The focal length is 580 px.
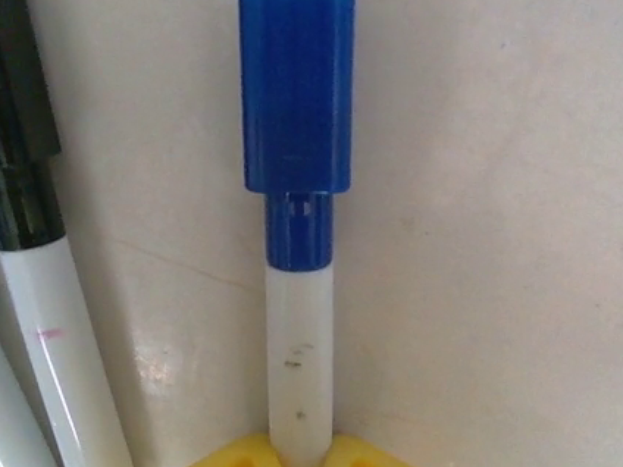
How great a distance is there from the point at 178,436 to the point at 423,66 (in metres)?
0.07

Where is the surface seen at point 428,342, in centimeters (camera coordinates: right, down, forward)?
(1.7, 1.6, 8.5)

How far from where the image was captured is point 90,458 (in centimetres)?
8.4

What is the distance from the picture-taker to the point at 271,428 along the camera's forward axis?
8.3 centimetres

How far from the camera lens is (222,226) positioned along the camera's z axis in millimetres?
81

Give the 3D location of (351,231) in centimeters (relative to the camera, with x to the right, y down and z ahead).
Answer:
(0.6, 0.0, 8.0)

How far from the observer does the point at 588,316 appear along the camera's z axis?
8.3 centimetres

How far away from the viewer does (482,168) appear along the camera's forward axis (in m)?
0.08

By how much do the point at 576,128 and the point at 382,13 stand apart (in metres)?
0.03

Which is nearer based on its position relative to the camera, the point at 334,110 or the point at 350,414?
the point at 334,110

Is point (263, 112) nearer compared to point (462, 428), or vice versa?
point (263, 112)

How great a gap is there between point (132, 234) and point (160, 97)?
0.02 meters

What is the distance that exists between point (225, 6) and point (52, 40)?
23 millimetres

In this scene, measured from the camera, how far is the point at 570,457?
0.09 m

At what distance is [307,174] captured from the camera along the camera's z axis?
69 millimetres

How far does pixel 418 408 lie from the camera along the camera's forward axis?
0.09 metres

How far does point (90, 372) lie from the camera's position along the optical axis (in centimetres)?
8.1

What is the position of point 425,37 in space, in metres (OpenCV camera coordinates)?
(0.014, -0.024, 0.073)

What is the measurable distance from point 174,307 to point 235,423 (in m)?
0.02

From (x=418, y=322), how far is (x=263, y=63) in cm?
4.2
